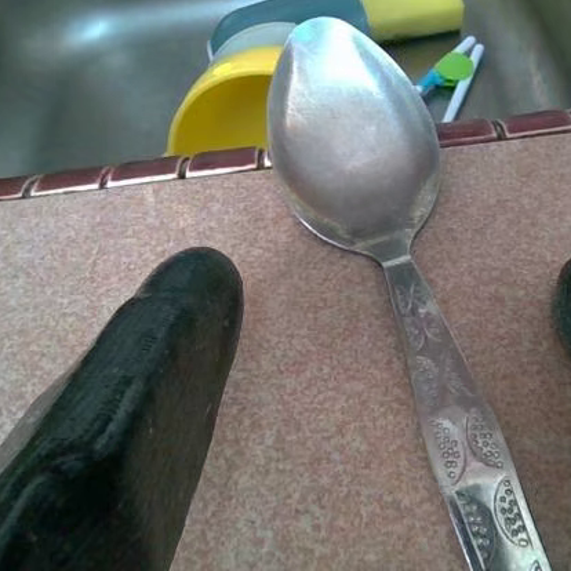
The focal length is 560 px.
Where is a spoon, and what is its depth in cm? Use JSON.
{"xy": [353, 139], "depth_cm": 11.5}
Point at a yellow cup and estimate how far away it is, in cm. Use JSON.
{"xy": [221, 115], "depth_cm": 25.9}
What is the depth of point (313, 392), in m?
0.098
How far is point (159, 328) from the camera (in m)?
0.071
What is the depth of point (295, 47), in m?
0.119
